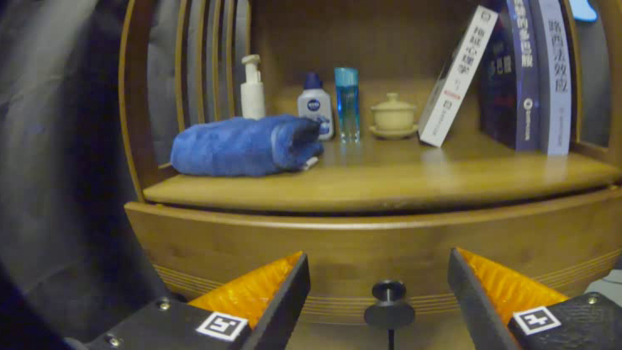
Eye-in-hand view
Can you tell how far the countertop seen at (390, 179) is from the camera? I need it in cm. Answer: Around 24.9 cm.
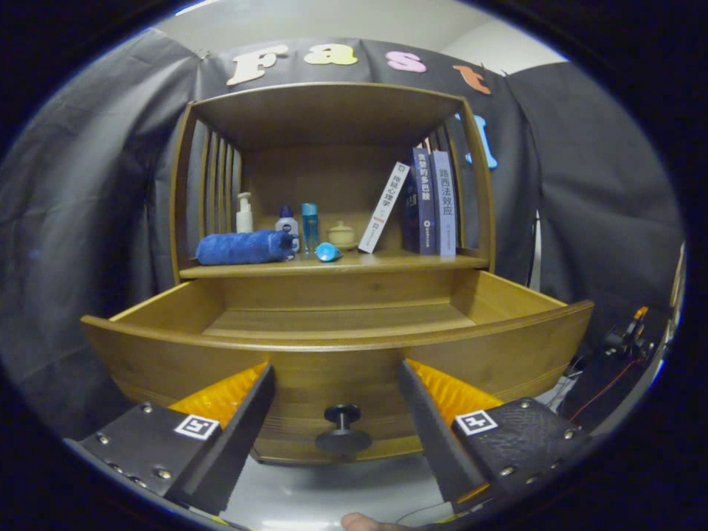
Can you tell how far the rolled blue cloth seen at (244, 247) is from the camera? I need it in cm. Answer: Around 38.1 cm.
